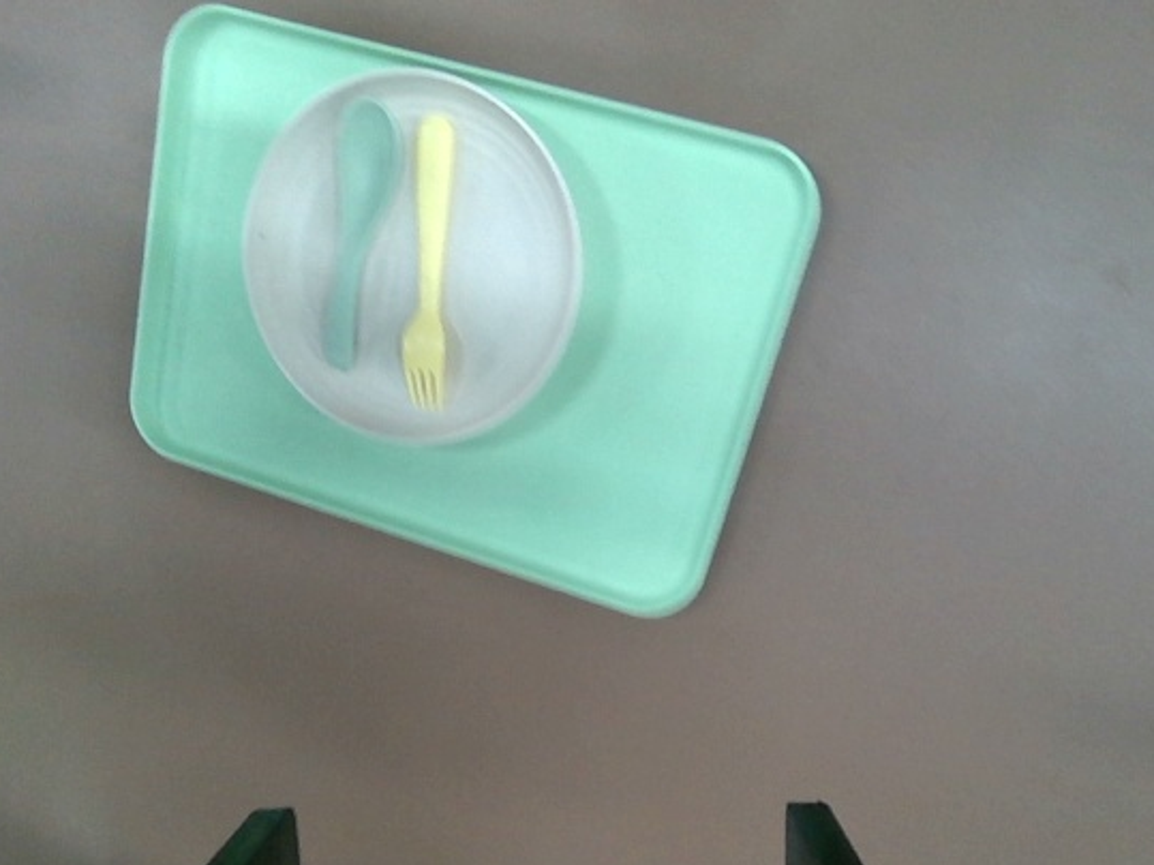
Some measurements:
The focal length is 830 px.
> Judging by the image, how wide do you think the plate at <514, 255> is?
196 mm
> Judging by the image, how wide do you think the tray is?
375 mm
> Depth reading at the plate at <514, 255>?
457 mm
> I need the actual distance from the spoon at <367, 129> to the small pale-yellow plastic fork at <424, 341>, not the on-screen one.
115 mm
